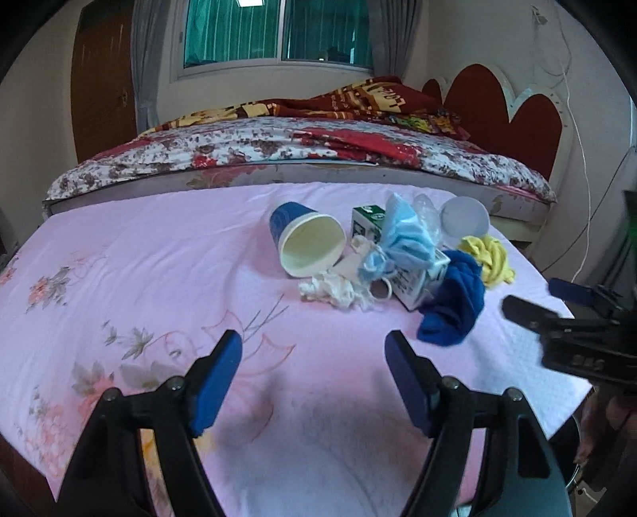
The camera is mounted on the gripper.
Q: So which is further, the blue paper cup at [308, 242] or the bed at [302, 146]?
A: The bed is further.
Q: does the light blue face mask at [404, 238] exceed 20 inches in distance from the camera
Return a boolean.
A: false
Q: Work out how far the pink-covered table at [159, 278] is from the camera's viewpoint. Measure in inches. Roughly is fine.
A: The camera is 10 inches from the pink-covered table at [159, 278].
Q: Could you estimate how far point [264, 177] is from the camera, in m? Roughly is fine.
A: It's roughly 0.51 meters from the lens.
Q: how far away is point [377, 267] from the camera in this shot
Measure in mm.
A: I'd say 198 millimeters.
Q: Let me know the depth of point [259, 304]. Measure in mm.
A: The depth is 229 millimeters.
